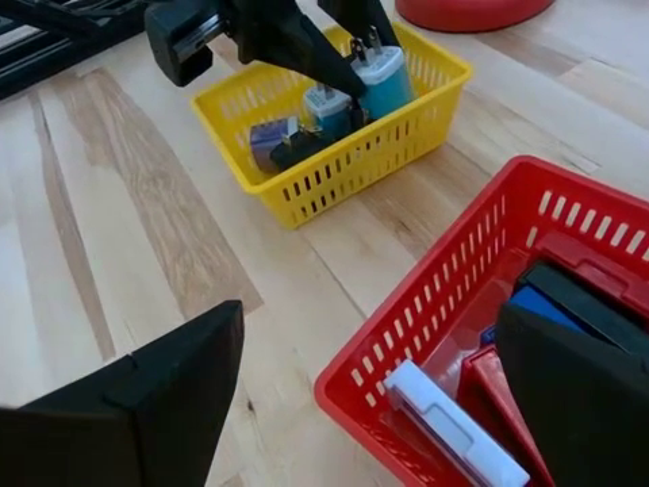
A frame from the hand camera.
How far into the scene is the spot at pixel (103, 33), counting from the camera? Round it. 19 inches
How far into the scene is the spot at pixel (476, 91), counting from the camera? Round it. 13 inches
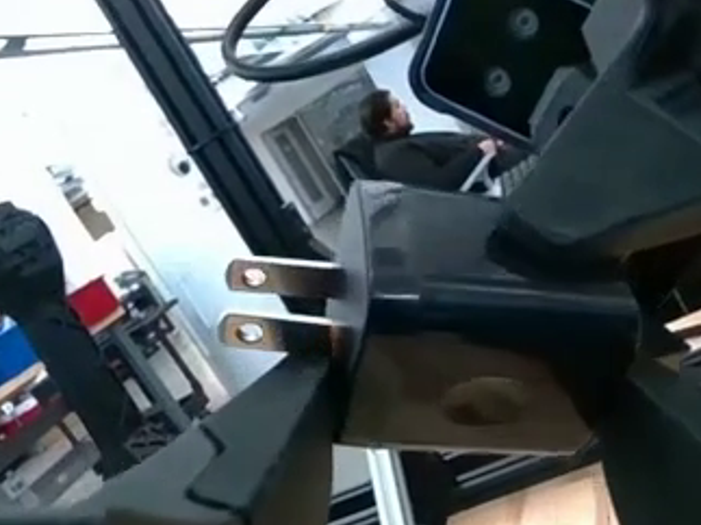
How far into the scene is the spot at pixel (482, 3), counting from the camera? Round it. 7 inches
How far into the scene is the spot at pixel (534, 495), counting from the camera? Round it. 22 inches
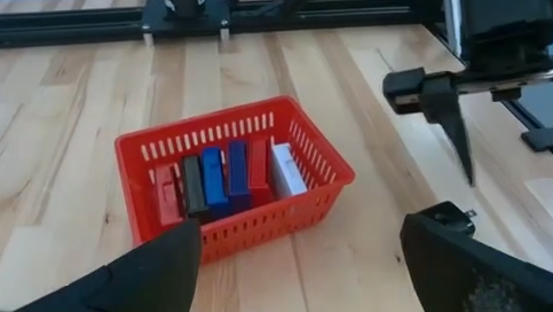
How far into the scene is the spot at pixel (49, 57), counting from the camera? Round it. 20 inches
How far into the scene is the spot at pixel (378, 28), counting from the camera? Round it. 23 inches
